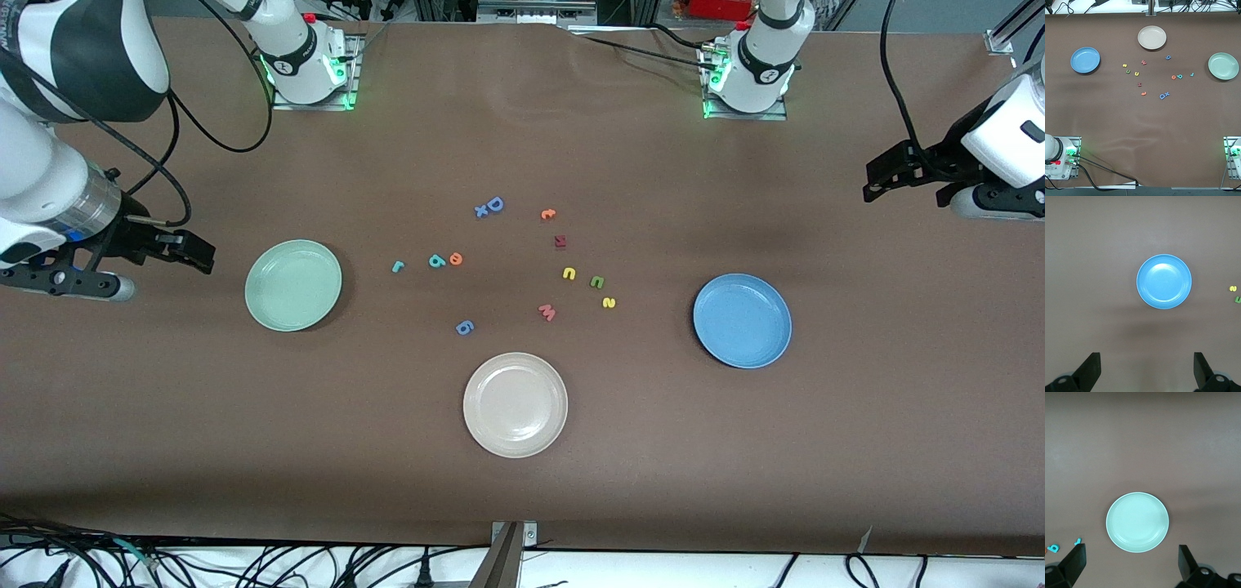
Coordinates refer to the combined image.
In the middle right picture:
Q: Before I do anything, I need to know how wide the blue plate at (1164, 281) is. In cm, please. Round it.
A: The physical width of the blue plate at (1164, 281) comes out to 20 cm.
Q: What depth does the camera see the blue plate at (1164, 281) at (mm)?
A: Relative to the camera, the blue plate at (1164, 281) sits at a depth of 589 mm.
